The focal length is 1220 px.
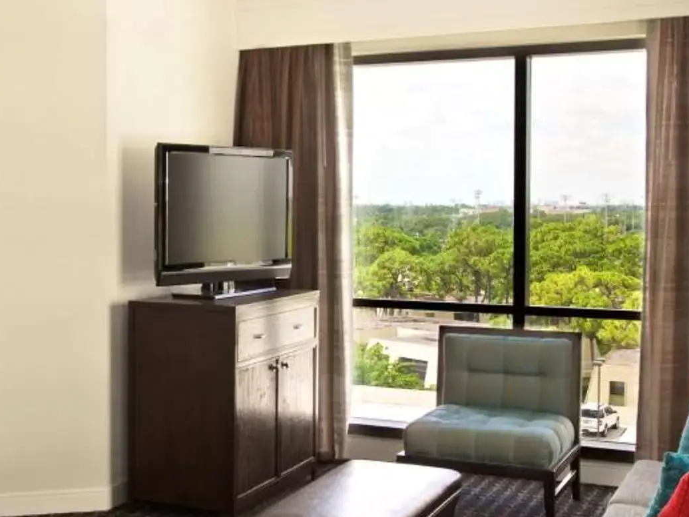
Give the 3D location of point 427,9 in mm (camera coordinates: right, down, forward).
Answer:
(382, -1214, 6236)

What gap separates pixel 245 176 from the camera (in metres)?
5.91

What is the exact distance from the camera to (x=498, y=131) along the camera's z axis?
21.4 feet

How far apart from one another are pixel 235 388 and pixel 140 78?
4.89 feet

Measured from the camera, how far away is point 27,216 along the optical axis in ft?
16.8

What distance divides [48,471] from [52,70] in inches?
68.9

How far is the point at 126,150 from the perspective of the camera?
545 cm

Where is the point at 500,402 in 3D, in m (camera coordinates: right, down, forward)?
(0.70, 0.67, 5.84)

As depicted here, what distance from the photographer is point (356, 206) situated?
678 cm

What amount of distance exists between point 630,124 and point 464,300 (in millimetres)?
1170

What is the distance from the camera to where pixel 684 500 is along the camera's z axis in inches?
109

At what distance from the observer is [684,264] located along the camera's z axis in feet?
19.5

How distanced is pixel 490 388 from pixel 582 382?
0.56 m

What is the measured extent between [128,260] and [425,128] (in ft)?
6.32

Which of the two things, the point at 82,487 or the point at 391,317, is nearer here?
the point at 82,487

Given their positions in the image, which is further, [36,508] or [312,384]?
[312,384]

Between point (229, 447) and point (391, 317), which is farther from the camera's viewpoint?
point (391, 317)

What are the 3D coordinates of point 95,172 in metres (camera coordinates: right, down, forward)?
(-1.08, -0.38, 5.24)

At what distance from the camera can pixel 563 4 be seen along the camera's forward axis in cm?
604

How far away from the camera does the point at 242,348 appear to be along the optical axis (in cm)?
531

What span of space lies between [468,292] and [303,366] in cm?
104
